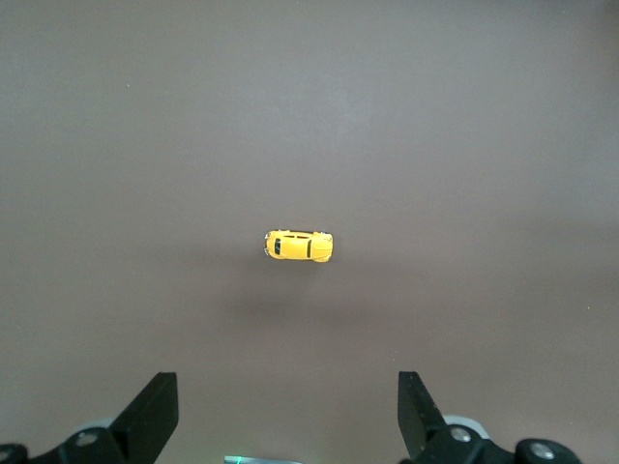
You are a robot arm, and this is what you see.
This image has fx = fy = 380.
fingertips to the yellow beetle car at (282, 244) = 428 mm.
